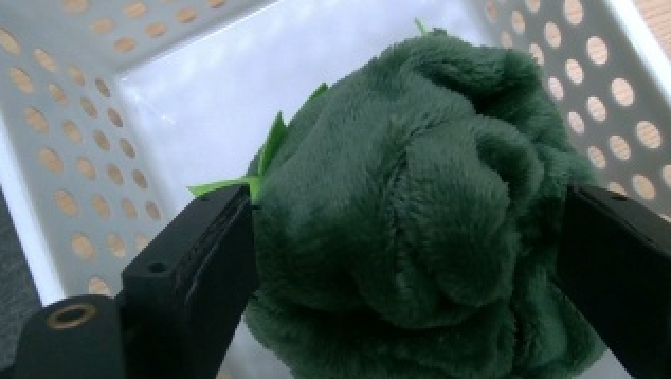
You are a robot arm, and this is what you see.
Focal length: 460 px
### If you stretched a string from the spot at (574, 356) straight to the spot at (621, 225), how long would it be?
7.0 centimeters

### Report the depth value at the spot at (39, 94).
15.0 centimeters

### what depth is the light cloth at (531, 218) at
I can't answer that: there isn't a light cloth in the photo.

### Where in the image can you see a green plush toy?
(409, 219)

